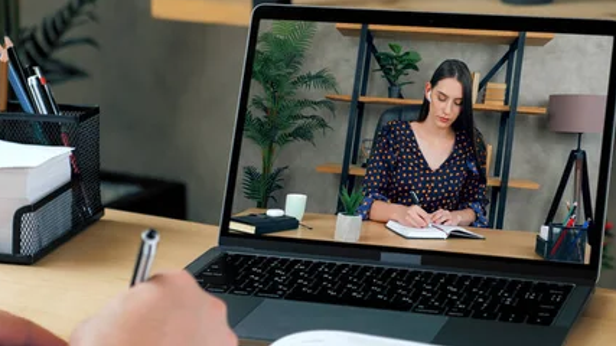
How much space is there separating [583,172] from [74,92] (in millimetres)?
2425

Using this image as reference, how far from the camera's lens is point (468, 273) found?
114 centimetres

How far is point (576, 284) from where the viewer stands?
111 centimetres

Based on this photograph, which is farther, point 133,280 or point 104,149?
point 104,149

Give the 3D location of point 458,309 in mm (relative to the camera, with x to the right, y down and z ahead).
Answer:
(138, 126, 1044)

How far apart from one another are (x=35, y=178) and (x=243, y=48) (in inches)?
76.9

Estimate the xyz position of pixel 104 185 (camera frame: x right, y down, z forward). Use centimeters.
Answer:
(-59, 4, 324)

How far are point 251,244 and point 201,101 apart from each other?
2.04m

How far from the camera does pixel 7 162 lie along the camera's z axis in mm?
1182

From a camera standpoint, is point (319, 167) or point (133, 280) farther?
point (319, 167)

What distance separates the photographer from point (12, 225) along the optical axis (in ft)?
3.88

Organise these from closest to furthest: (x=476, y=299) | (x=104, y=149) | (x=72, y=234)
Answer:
(x=476, y=299), (x=72, y=234), (x=104, y=149)

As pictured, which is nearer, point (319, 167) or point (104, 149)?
point (319, 167)

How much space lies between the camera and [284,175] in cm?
119

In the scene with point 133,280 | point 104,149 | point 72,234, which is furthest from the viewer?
point 104,149

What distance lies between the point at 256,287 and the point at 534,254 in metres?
0.28

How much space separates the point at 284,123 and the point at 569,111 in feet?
0.98

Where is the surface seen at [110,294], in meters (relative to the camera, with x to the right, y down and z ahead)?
(-0.20, 0.12, 1.12)

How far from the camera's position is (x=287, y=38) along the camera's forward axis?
48.3 inches

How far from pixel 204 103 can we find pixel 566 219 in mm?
2171

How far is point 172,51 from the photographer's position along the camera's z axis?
320cm

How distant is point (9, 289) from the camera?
113 centimetres

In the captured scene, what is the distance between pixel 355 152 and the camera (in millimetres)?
1189
